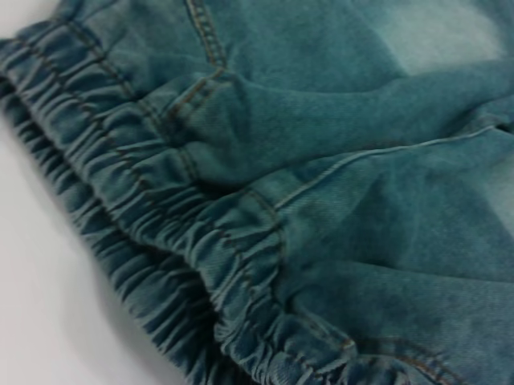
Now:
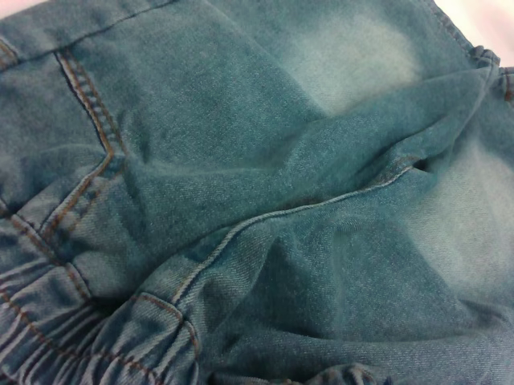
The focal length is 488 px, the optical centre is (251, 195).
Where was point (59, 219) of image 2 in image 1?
[177, 108]
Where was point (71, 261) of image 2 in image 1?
[183, 146]
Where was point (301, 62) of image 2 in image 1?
[392, 29]
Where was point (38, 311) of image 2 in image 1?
[153, 181]
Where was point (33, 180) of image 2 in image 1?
[155, 78]
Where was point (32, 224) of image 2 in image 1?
[155, 109]
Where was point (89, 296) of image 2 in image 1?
[195, 177]
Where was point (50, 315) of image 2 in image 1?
[163, 187]
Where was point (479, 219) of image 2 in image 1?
out of view
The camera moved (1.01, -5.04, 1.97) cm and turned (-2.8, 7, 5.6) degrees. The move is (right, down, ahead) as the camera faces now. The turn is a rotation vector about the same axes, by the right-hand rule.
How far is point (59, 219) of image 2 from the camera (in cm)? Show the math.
Match in image 1: (177, 108)
Lens distortion: small
With the camera's turn undone = (177, 108) rotated by (2.8, -7, -5.6) degrees = (104, 91)
Disparity in y = 91 − 219 = -128 px
Pixels from centre = 91 − 195 = -104 px
Depth = (focal length × move down − pixels from centre × move ahead) ÷ disparity = (488 × (-5.04) − (-104) × 1.97) ÷ (-128) = (-2459.52 − (-204.88)) ÷ (-128) = -2254.64 ÷ (-128) = 17.6 cm
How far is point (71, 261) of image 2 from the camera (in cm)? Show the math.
Match in image 1: (183, 146)
Lens distortion: small
With the camera's turn undone = (183, 146) rotated by (2.8, -7, -5.6) degrees = (114, 130)
Disparity in y = 130 − 261 = -131 px
Pixels from centre = 130 − 195 = -65 px
Depth = (focal length × move down − pixels from centre × move ahead) ÷ disparity = (488 × (-5.04) − (-65) × 1.97) ÷ (-131) = (-2459.52 − (-128.05)) ÷ (-131) = -2331.47 ÷ (-131) = 17.8 cm
